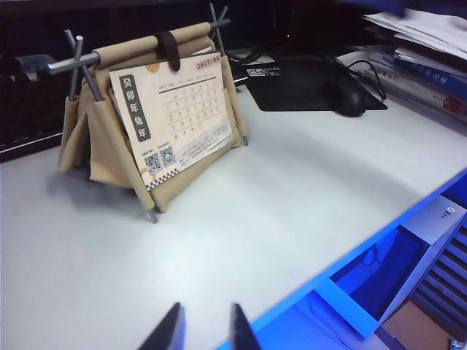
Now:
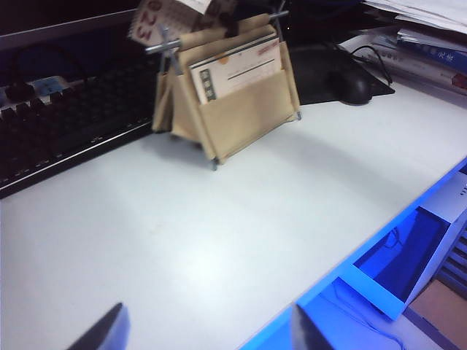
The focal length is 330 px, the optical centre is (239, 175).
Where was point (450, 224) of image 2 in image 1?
[429, 246]
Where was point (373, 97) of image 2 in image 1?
[366, 110]
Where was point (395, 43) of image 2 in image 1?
[391, 61]
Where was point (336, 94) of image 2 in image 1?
[330, 104]
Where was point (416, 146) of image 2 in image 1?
[404, 162]
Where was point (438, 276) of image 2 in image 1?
[412, 298]
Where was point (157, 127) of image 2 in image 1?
moved
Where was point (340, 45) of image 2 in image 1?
[337, 58]
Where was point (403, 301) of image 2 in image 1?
[377, 320]
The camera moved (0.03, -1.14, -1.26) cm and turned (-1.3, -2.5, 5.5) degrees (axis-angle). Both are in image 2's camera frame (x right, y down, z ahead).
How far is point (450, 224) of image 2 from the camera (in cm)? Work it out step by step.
In image 1: (429, 246)
Lens distortion: small
Corrected for the turn = (429, 246) rotated by (1.3, 2.5, -5.5) degrees = (454, 220)
Parallax in x = 454 - 450 = 4 px, too small to triangulate
Depth ~ 75.0 cm
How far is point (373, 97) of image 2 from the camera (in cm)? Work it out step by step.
In image 1: (366, 110)
Lens distortion: small
Corrected for the turn = (366, 110) rotated by (1.3, 2.5, -5.5) degrees = (376, 88)
Parallax in y = 88 - 97 = -9 px, too small to triangulate
Depth ~ 59.4 cm
